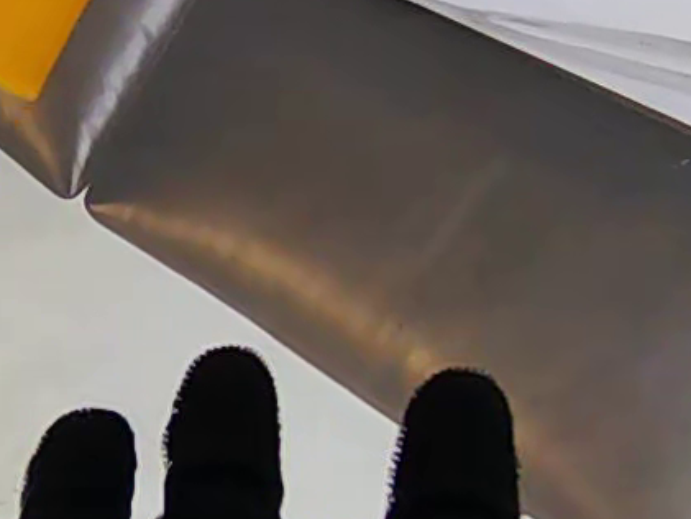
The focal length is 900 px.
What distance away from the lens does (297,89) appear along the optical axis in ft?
1.621

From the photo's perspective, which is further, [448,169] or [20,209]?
[20,209]

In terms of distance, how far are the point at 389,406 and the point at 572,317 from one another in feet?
0.307

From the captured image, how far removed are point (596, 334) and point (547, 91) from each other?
11.9 centimetres

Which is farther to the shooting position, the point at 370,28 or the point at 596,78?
the point at 370,28

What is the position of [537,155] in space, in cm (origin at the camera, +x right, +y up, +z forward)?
(8.8, 4.9, 46.3)

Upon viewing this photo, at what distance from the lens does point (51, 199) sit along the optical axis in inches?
20.20

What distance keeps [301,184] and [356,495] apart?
6.42 inches

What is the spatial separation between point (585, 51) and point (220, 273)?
20.1 cm

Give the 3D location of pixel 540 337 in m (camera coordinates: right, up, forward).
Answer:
(0.088, -0.038, 0.448)

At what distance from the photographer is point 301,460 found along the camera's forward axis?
1.515 ft

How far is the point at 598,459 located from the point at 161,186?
0.262 metres

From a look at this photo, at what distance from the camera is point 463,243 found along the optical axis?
46.2cm

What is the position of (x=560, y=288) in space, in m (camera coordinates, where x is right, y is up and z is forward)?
(0.097, -0.015, 0.450)

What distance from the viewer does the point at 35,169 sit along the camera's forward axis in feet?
1.694

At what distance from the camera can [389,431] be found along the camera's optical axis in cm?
45.7

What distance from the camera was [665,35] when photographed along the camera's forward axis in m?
0.354

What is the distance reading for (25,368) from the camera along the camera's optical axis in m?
0.498

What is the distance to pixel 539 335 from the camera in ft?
1.472

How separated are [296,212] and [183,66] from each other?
112 mm
